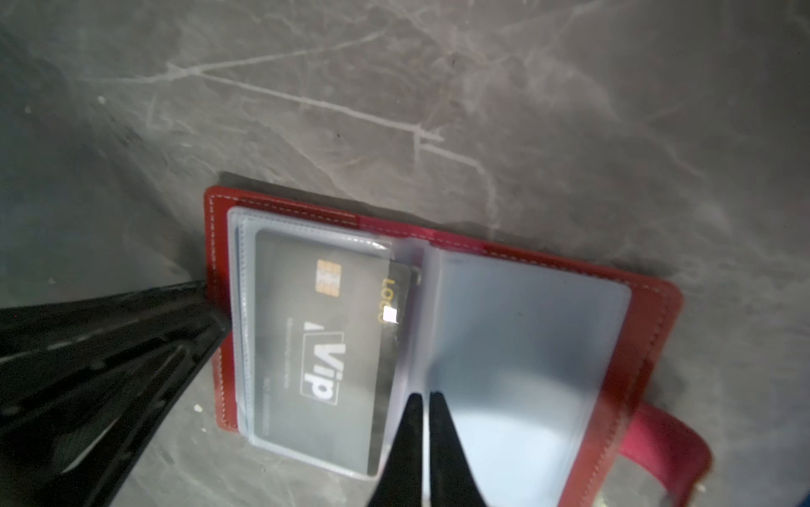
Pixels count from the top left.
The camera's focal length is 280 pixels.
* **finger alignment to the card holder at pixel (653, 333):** Right: 7.3cm, then up: 2.6cm
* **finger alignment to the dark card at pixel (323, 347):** Left: 3.6cm, then up: 0.9cm
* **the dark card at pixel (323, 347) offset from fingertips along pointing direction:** 1.7cm
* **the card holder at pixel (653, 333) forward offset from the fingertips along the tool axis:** 0.6cm
